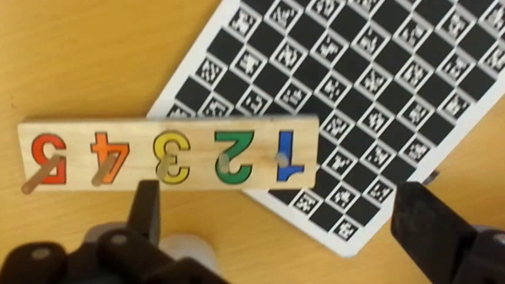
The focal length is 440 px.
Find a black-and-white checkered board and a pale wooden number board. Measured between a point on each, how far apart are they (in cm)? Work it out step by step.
Black-and-white checkered board: pixel (373, 62), depth ≈ 30.6 cm
Pale wooden number board: pixel (198, 154), depth ≈ 31.6 cm
Offset across the image ≈ 13.9 cm
Depth offset = 31.6 - 30.6 = 1.0 cm
Straight-line distance = √(offset across the image² + depth offset²) = √(13.9² + 1.0²) = 13.9 cm
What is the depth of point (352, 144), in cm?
32.4
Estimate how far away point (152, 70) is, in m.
0.32
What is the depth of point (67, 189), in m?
0.33
